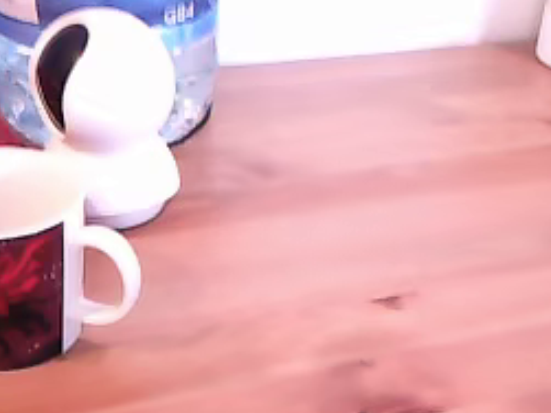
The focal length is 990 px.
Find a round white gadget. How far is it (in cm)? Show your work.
Pixel: (102, 64)
Endpoints: (76, 12), (156, 214)
Size in pixels = √((156 − 76)² + (214 − 12)²) = 217 px
Physical size ≈ 11.5 cm
Distance = focal length × physical size ÷ size in pixels = 990 × 11.5 ÷ 217 = 52.5 cm
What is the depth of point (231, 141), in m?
0.667
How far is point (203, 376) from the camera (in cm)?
46.1
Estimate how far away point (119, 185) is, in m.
0.539
